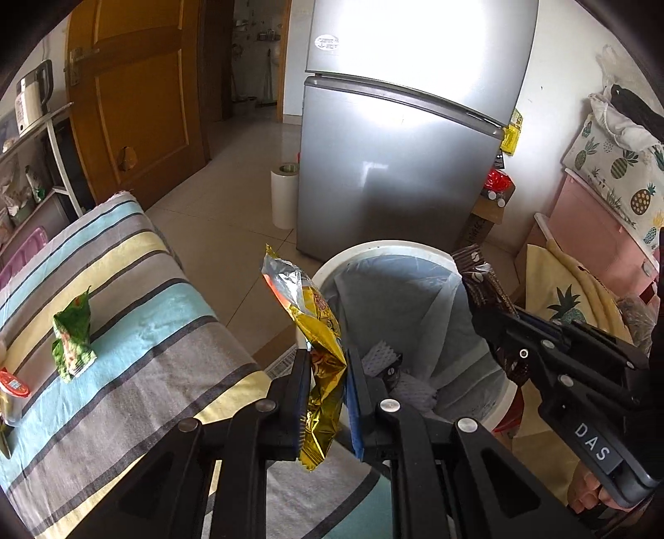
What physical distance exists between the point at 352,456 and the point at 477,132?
607 mm

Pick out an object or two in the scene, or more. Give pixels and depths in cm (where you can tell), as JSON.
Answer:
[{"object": "wooden door", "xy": [137, 95]}, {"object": "striped tablecloth", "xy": [137, 290], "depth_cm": 17.4}, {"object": "green wrapper", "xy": [73, 340]}, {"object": "crumpled gold snack wrapper", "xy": [309, 307], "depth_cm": 12.3}, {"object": "silver fridge", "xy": [394, 166], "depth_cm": 54.7}, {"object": "white trash bin", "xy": [376, 248], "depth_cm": 29.4}]

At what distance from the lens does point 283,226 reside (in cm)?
101.2

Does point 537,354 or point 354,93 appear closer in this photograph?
point 537,354

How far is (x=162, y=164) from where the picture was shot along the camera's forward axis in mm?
1022

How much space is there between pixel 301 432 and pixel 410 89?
1.979 feet

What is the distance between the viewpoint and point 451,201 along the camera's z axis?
22.04 inches

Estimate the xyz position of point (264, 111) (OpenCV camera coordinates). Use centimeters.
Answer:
(-77.2, -214.2, 243.4)

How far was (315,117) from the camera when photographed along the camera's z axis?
0.515 metres

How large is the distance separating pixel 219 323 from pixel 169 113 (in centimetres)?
139.2

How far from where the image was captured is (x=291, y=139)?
5.829ft

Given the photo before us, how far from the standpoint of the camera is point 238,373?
14.8 cm

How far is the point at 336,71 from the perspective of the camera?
417 mm

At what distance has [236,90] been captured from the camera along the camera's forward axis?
7.083 ft

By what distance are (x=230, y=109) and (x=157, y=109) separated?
1.808 metres

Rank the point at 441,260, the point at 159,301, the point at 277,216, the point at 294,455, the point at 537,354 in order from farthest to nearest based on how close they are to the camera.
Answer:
the point at 277,216, the point at 441,260, the point at 159,301, the point at 537,354, the point at 294,455

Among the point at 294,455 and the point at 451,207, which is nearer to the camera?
the point at 294,455

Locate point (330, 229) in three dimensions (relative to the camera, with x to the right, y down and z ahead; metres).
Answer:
(0.006, -0.187, 0.767)
